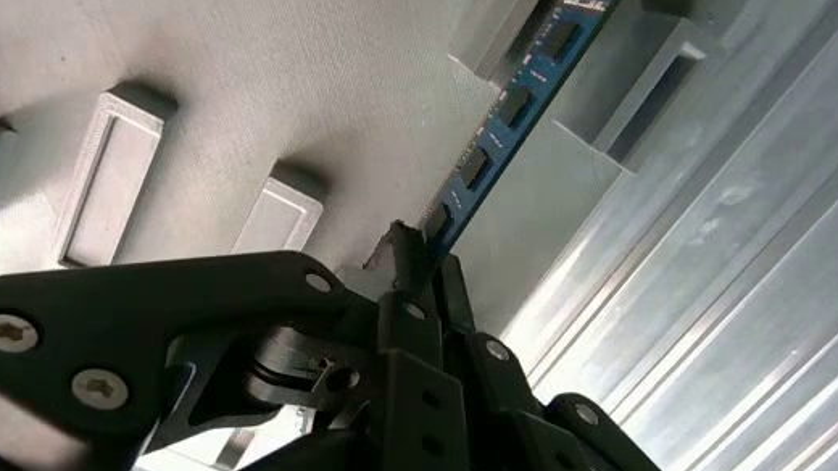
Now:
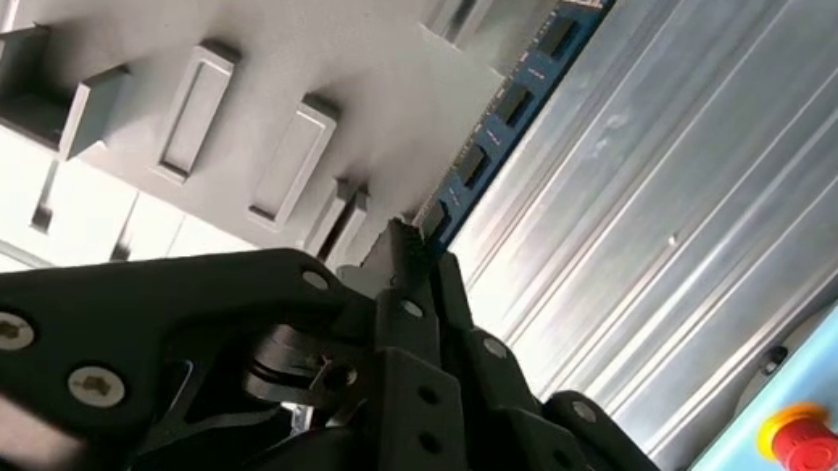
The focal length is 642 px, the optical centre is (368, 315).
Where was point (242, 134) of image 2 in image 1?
[185, 217]
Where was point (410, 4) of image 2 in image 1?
[435, 27]
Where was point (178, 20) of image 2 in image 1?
[79, 51]
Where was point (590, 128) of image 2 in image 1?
[694, 206]
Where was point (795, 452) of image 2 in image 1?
out of view
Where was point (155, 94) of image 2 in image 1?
[54, 159]
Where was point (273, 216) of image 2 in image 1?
hidden
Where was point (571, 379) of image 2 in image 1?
out of view
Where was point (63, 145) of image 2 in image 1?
out of view
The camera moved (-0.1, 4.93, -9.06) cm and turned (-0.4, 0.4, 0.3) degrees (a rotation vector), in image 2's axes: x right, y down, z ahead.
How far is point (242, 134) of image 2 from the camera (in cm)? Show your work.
Match in image 1: (185, 217)
Lens distortion: small
Without the rotation = (185, 217) rotated by (0.4, -0.4, -0.3) degrees = (179, 213)
Parallax in y = 213 - 134 = 79 px
Pixels from centre = 213 - 315 = -102 px
Depth = (focal length * move down - pixels from centre * move ahead) / parallax = (642 * 4.93 - (-102) * (-9.06)) / 79 = (3165.06 - 924.12) / 79 = 2240.94 / 79 = 28.4 cm
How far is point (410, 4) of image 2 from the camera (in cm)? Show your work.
Match in image 1: (435, 27)
Lens distortion: small
Without the rotation = (435, 27) rotated by (0.4, -0.4, -0.3) degrees = (429, 21)
Parallax in x = 429 - 410 = 19 px
Pixels from centre = 429 - 368 = 61 px
Depth = (focal length * move right - pixels from centre * move ahead) / parallax = (642 * (-0.1) - 61 * (-9.06)) / 19 = (-64.2 - (-552.66)) / 19 = 488.46 / 19 = 25.7 cm
